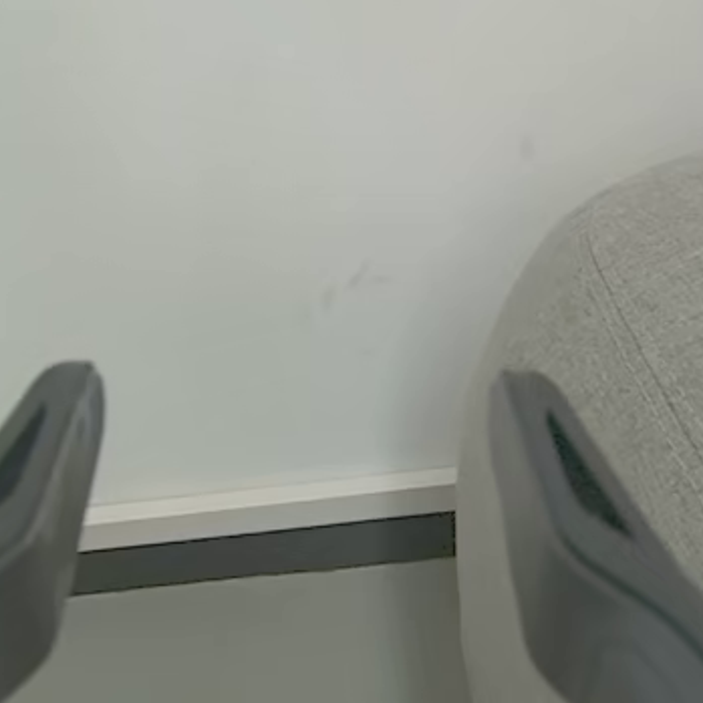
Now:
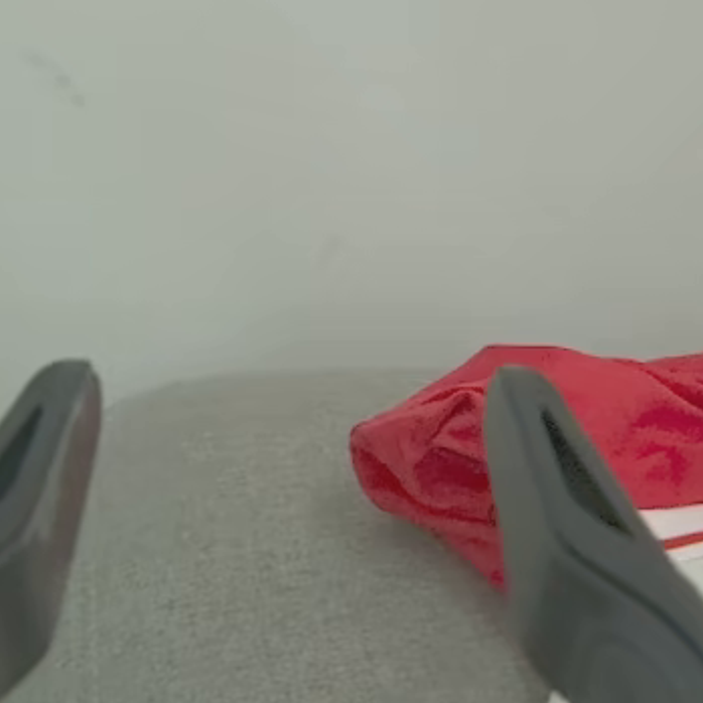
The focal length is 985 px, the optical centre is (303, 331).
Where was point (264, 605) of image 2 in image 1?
out of view
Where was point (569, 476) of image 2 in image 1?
on the gripper
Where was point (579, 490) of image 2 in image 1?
on the gripper
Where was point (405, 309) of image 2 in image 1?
out of view
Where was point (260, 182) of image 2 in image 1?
out of view
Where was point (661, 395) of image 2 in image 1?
out of view
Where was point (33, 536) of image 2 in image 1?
on the gripper
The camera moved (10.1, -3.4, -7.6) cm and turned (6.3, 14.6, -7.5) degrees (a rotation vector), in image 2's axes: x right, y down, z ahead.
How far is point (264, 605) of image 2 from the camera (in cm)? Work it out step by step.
In image 1: out of view, so can't triangulate
Estimated depth ≈ 31.7 cm
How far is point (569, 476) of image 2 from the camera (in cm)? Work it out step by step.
In image 1: it moves with the camera, so can't triangulate
Estimated depth ≈ 9.2 cm
